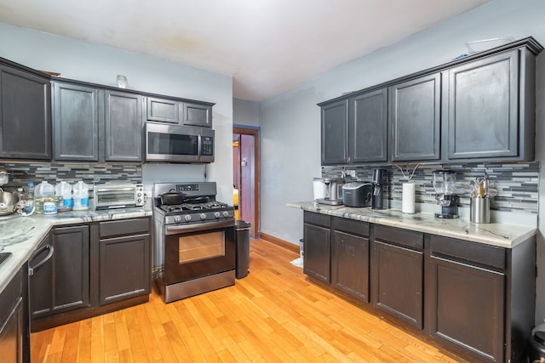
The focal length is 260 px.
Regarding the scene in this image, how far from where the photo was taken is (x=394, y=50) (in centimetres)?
280

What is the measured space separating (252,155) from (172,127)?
233 centimetres

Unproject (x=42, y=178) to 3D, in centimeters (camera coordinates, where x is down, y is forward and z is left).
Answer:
(-3, 255, 224)

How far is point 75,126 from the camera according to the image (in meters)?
2.47

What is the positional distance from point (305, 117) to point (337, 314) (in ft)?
8.87

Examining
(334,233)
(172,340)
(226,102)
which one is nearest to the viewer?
(172,340)

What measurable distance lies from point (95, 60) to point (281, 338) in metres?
3.29

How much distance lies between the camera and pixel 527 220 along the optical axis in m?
1.93

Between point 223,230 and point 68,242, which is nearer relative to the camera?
point 68,242

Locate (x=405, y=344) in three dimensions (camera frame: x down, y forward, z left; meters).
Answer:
(1.24, 1.99, -1.01)

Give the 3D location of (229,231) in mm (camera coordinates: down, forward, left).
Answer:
(563, 2938, 482)

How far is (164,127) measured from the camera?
2.81 m

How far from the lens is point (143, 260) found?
2514 mm

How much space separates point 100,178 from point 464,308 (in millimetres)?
3438

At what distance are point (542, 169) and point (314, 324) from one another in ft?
6.80

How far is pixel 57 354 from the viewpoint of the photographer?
6.06ft

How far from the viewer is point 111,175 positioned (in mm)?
2881

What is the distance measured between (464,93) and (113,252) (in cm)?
320

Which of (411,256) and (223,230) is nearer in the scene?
(411,256)

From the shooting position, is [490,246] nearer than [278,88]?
Yes

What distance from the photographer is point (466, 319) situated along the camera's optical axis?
175 centimetres

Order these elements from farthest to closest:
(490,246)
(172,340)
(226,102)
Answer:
(226,102)
(172,340)
(490,246)

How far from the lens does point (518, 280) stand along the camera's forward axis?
168 cm
